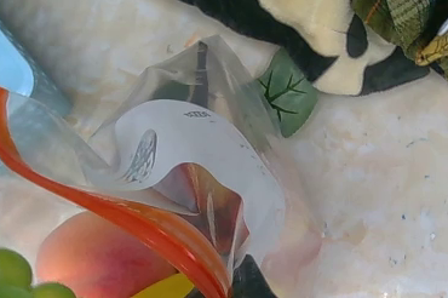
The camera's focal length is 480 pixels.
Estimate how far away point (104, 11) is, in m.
0.390
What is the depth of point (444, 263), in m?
0.356
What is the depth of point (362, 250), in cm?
36.1
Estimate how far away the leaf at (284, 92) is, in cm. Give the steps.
True span ≈ 5.1 cm
Endpoints: (266, 70), (306, 119)
Span in pixels = √((306 - 266)² + (119 - 70)²) = 63 px
Depth = focal length × true span / span in pixels = 480 × 5.1 / 63 = 38.9 cm
